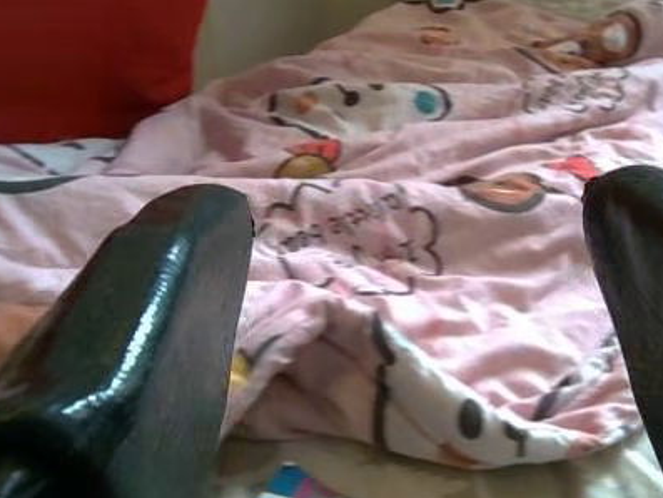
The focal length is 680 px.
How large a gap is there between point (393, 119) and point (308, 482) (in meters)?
0.49

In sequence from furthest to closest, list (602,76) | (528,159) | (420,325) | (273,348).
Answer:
(602,76)
(528,159)
(420,325)
(273,348)

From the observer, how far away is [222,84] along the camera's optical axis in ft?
2.99

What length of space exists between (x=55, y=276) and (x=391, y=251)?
0.831 feet

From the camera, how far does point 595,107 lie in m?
0.81

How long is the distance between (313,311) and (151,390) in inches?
14.31

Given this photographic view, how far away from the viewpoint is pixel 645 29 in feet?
3.10

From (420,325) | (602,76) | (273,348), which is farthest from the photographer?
(602,76)

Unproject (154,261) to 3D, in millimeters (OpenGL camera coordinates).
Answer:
(-18, -1, -72)

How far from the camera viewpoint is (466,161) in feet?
2.34

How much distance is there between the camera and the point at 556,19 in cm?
108.5

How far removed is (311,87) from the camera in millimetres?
832

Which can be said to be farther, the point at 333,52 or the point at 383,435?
the point at 333,52

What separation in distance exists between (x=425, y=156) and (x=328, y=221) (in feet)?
0.64

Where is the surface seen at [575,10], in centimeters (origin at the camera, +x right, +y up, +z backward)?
(44.6, 43.8, -119.4)

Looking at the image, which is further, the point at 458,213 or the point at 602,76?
the point at 602,76

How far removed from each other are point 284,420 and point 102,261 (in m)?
0.40

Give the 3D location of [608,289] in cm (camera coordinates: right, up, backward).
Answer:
(4.0, -0.6, -9.4)

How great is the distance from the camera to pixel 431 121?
796 millimetres

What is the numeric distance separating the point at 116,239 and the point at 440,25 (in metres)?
1.06

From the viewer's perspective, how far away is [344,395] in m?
0.44

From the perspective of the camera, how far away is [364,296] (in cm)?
51.4

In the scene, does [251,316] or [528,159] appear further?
[528,159]
